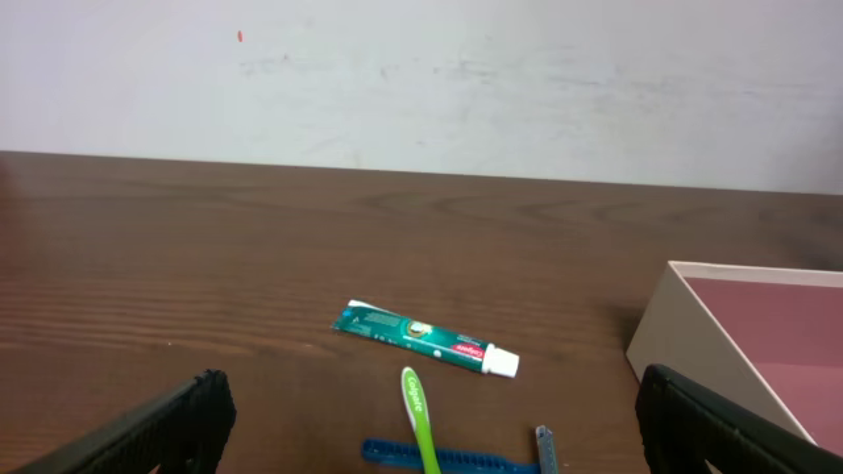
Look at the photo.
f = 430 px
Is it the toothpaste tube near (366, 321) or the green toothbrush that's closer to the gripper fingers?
The green toothbrush.
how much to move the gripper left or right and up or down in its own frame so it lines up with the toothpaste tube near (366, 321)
1.7 inches to the left / 5.2 inches down.
